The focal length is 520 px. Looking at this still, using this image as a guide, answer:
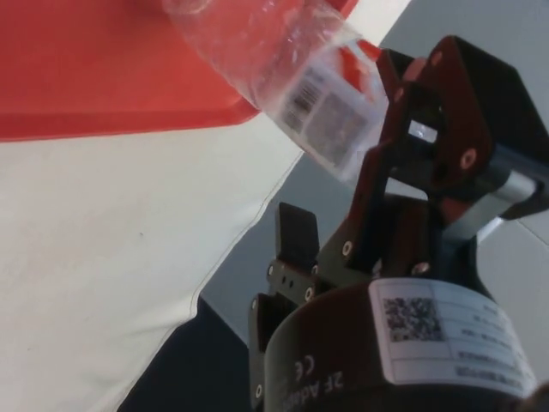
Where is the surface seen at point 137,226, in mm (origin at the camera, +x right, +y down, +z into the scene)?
(-136, 11, 515)

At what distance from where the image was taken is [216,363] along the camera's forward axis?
4.516 feet

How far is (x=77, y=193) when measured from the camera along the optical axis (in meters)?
0.396

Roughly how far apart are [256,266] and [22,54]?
1223mm

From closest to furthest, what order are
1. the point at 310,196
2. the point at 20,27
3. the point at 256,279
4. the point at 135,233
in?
the point at 20,27 → the point at 135,233 → the point at 310,196 → the point at 256,279

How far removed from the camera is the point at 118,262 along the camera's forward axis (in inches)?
21.35

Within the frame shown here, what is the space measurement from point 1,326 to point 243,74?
0.330 metres

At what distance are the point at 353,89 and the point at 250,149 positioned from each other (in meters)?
0.339

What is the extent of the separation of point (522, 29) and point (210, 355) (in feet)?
3.558

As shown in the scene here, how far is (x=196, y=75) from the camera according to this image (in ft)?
1.303

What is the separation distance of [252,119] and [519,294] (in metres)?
0.899

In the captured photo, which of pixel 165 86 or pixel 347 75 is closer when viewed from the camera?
pixel 347 75

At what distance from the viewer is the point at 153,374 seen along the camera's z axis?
46.76 inches

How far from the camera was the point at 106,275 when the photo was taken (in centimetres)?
54.5

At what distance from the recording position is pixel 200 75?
40.0cm

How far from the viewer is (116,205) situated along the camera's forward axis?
454mm

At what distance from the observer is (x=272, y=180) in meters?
0.728

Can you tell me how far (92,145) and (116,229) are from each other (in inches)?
5.33

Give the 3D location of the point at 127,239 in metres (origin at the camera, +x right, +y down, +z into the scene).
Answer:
(-0.148, 0.025, 0.521)

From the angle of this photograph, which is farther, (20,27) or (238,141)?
(238,141)

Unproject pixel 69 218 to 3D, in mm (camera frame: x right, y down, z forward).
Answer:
(-163, 3, 414)

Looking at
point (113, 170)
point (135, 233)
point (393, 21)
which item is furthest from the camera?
point (393, 21)

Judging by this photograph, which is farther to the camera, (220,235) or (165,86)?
(220,235)
